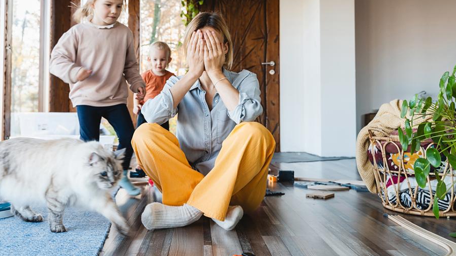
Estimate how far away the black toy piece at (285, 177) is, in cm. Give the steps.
Edges: (277, 177), (294, 176)
True size ≈ 11.2 cm
Size in the image = √((294 - 277)² + (177 - 176)²) = 17 px
Focal length ≈ 400 px
Depth = focal length · true size / size in the image = 400 · 11.2 / 17 = 263.5 cm
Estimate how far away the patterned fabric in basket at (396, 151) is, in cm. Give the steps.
Edges: (370, 139), (421, 155)
True size ≈ 21.9 cm
Size in the image = √((421 - 370)² + (155 - 139)²) = 53 px
Depth = focal length · true size / size in the image = 400 · 21.9 / 53 = 165.3 cm
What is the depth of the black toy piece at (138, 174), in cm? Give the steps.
Edges: (129, 173), (145, 174)
True size ≈ 11.5 cm
Size in the image = √((145 - 129)² + (174 - 173)²) = 16 px
Depth = focal length · true size / size in the image = 400 · 11.5 / 16 = 287.5 cm
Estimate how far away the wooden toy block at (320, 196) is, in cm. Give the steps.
Edges: (305, 195), (334, 196)
True size ≈ 14.9 cm
Size in the image = √((334 - 305)² + (196 - 195)²) = 29 px
Depth = focal length · true size / size in the image = 400 · 14.9 / 29 = 205.5 cm
